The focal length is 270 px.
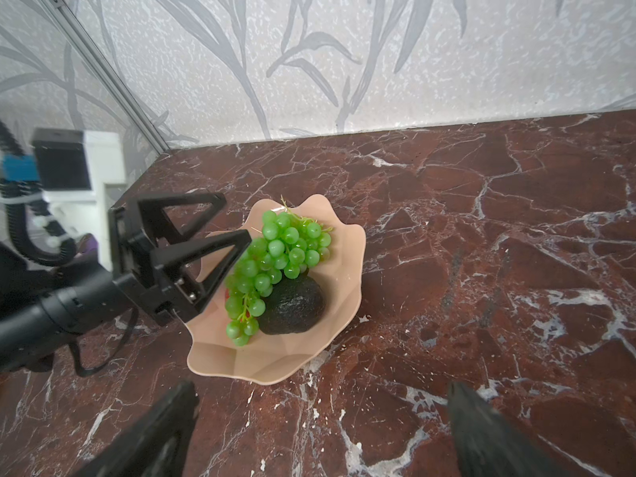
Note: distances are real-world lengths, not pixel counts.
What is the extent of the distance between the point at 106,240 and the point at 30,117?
67.3 cm

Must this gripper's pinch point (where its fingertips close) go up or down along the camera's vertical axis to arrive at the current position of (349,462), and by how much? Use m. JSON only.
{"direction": "down", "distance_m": 0.146}

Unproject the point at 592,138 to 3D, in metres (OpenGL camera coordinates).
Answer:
(0.413, 0.141, -0.404)

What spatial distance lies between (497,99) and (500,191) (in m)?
0.22

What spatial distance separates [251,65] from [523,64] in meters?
0.52

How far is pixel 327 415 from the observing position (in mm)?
280

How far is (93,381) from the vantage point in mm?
384

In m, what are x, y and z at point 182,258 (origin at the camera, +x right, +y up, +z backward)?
(-0.105, -0.014, -0.207)

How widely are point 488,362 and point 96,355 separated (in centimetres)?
53.5

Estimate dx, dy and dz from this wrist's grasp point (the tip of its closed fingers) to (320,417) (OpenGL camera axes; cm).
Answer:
(0.4, -12.5, -18.6)

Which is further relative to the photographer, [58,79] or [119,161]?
[58,79]

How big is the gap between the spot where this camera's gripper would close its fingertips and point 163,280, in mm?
160

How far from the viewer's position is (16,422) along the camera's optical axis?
0.38 m

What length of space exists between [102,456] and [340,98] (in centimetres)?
63.3

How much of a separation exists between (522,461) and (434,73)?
58.1 centimetres

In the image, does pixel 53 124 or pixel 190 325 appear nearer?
pixel 190 325

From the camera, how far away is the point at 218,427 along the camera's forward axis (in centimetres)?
30.1

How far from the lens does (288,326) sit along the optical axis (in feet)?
1.01

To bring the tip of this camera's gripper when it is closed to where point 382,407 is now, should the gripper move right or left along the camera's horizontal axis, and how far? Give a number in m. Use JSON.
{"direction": "right", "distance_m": 0.066}

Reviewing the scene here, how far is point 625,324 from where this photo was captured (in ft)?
0.85

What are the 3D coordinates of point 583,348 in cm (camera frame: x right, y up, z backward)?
(25.4, -9.8, -25.6)

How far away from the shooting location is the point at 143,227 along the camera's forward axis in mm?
227

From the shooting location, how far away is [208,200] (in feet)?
0.95

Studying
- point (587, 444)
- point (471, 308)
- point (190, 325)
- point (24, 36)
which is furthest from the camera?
point (24, 36)

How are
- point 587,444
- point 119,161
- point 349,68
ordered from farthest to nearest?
point 349,68
point 587,444
point 119,161

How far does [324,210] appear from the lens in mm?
384

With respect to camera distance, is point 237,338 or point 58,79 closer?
point 237,338
